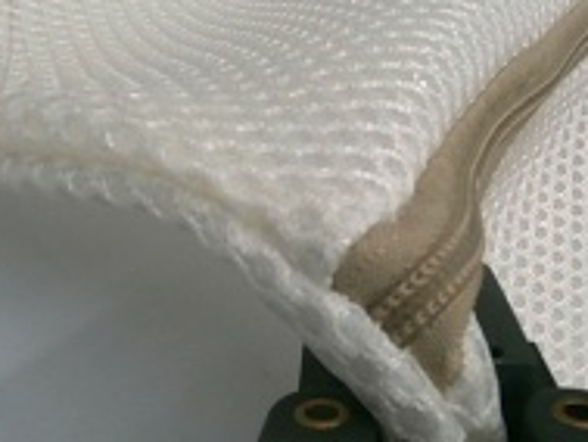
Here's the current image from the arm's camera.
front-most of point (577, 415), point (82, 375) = point (577, 415)
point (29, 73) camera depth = 106 mm
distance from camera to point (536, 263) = 109 mm
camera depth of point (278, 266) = 71 mm
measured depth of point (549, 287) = 107 mm
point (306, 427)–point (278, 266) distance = 17 mm
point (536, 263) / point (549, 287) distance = 5 mm
